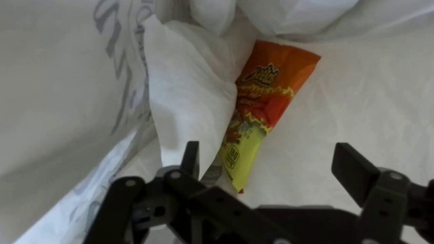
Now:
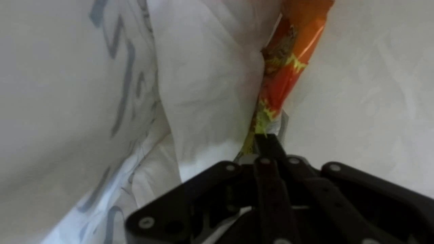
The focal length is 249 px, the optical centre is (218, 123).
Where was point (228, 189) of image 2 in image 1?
on the gripper
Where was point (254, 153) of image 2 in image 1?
on the gripper
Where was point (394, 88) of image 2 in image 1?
[327, 109]
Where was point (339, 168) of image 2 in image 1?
on the gripper
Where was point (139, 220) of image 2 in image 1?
on the gripper
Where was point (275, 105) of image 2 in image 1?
moved
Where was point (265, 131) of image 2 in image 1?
moved
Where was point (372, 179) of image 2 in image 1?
on the gripper
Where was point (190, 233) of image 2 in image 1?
on the gripper
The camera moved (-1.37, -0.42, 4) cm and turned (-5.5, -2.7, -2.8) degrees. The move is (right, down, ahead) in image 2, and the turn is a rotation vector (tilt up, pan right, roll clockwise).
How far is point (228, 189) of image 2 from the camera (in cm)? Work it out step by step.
Match in image 1: it moves with the camera, so can't triangulate
Estimated depth ≈ 11.5 cm
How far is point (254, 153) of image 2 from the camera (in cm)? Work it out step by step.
Match in image 1: it moves with the camera, so can't triangulate
Estimated depth ≈ 16.0 cm
